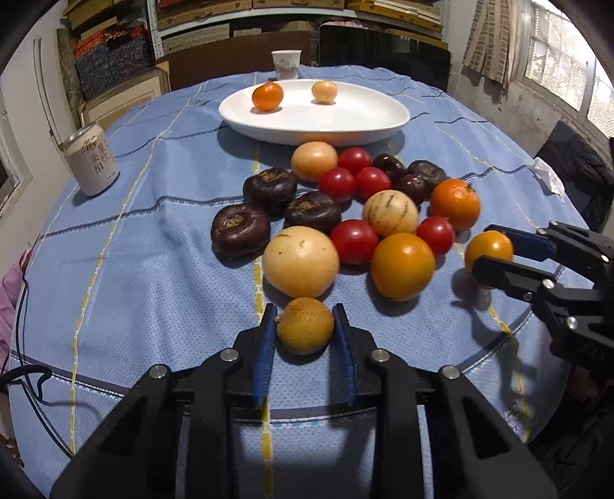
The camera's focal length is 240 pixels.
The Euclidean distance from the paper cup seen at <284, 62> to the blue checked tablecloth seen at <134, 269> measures 547 mm.
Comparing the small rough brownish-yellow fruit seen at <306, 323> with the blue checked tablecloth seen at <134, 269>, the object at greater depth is the blue checked tablecloth.
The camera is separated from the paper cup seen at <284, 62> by 425 mm.
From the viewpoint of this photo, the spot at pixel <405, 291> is 119 mm away.
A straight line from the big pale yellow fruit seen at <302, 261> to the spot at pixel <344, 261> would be 33 mm long.
